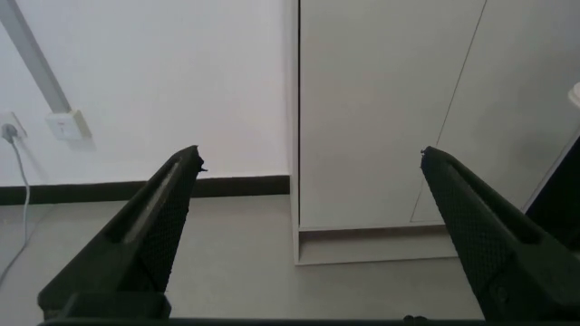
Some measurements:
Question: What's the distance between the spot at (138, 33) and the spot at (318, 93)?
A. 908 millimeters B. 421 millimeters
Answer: B

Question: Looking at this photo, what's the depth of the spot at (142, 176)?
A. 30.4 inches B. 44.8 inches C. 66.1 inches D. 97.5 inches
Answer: A

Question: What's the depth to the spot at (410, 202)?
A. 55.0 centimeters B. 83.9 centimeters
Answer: A

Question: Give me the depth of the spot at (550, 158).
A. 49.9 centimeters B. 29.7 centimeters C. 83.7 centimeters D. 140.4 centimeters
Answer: A

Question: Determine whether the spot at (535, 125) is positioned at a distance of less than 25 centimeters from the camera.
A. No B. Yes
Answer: A

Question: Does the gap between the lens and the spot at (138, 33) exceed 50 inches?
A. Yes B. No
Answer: B

